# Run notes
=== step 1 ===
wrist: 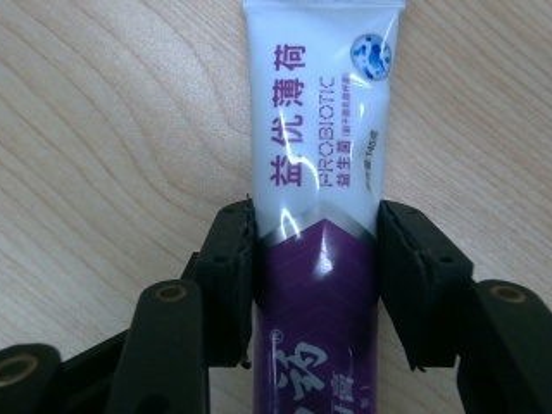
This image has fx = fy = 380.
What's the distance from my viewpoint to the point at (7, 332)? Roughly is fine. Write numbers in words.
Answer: Twelve centimetres
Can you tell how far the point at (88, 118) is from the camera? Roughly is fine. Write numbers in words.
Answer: Twelve centimetres
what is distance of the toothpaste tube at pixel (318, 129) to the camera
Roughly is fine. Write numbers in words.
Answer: Ten centimetres
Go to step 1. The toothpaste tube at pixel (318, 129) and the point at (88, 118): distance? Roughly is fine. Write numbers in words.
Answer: Seven centimetres
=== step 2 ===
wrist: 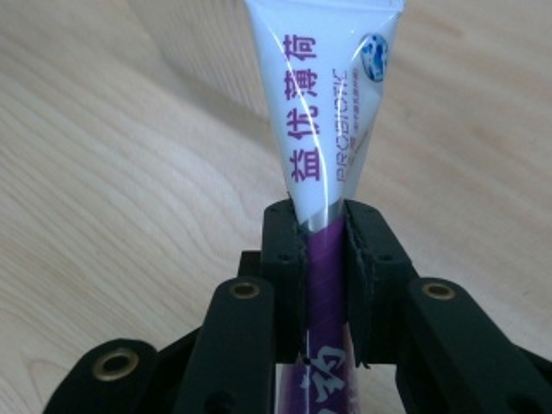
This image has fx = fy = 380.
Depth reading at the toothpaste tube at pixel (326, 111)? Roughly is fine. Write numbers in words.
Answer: Nine centimetres
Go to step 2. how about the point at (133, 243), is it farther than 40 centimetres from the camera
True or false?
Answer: False
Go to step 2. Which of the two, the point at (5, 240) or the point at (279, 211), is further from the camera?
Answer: The point at (5, 240)
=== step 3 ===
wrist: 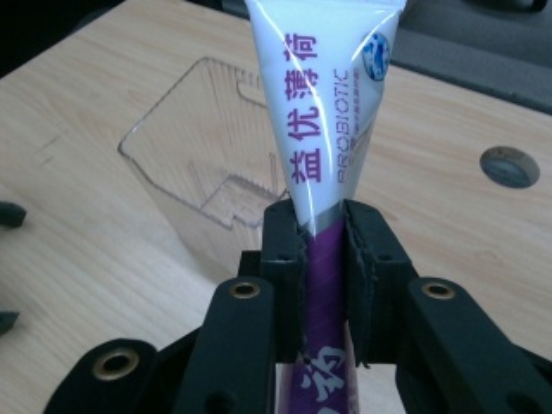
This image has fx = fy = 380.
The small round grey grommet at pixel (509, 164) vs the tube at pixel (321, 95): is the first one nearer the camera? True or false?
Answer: False
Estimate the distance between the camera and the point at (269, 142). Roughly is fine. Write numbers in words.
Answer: Twenty-nine centimetres
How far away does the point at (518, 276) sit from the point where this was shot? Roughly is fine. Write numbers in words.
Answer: Twenty-seven centimetres
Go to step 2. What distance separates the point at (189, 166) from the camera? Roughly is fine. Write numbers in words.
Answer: Twenty-one centimetres
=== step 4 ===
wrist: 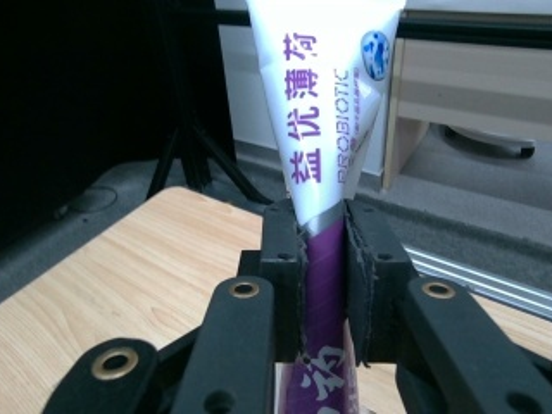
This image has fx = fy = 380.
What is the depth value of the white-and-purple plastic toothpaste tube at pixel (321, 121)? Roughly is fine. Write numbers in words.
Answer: Nine centimetres
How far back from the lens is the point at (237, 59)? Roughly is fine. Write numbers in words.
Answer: One hundred fifty-five centimetres
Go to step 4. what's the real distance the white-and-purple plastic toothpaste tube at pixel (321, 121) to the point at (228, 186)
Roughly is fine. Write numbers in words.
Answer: One hundred sixty-three centimetres
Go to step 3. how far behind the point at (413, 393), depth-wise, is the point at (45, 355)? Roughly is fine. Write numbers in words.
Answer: Twenty centimetres
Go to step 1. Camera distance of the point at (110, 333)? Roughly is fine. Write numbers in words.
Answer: Eleven centimetres
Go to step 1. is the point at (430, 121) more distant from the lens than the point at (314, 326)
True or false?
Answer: True
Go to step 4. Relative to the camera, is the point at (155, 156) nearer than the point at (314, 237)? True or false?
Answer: False
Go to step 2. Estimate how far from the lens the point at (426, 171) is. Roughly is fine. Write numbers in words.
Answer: Nineteen centimetres
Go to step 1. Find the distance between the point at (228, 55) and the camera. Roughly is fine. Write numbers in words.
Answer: Eleven centimetres
